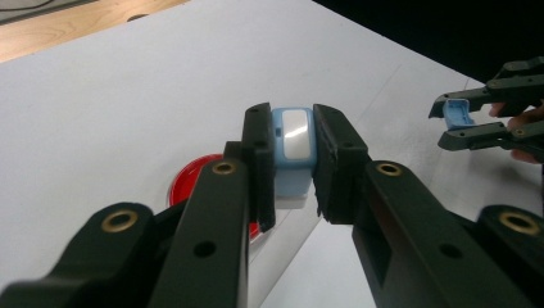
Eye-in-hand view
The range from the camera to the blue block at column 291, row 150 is 10 centimetres.
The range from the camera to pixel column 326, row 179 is 9 centimetres.
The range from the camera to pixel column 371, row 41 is 43 centimetres.
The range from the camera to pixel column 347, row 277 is 20 centimetres.
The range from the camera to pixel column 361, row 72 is 37 centimetres.
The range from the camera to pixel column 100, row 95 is 26 centimetres.
